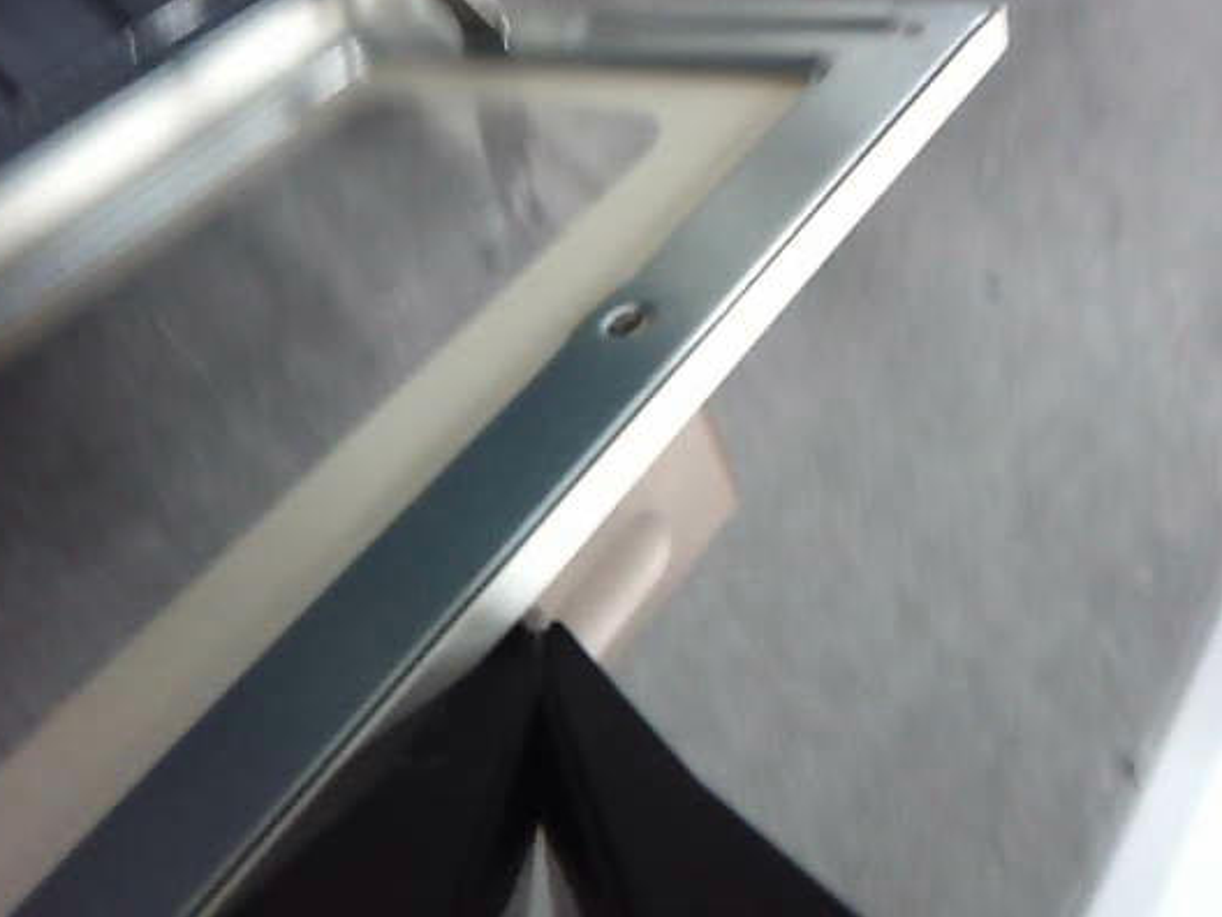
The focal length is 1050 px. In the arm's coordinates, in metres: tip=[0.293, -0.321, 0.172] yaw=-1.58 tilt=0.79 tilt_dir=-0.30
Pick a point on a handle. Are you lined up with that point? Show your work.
Handle: pixel (674, 515)
Where the gripper would land if lowered straight down: (375, 745)
Gap right in the image ≈ 0.030 m
Gap up in the image ≈ 0.027 m
Image right, in the arm's axes = (cos(yaw), sin(yaw)) = (cos(-1.58), sin(-1.58)) = (-0.009, -1.000)
Image up, in the arm's axes = (-sin(yaw), cos(yaw)) = (1.000, -0.009)
Move = gap right * image right + gap up * image up = 0.030 * (-0.009, -1.000) + 0.027 * (1.000, -0.009) = (0.027, -0.030) m
New position = tip + move = (0.293, -0.321) + (0.027, -0.030) = (0.320, -0.351) m
Length of the move = sqrt(0.027^2 + (-0.030)^2) = 0.040 m
Lined up (within 0.02 m)? 0.040 >= 0.02, so no
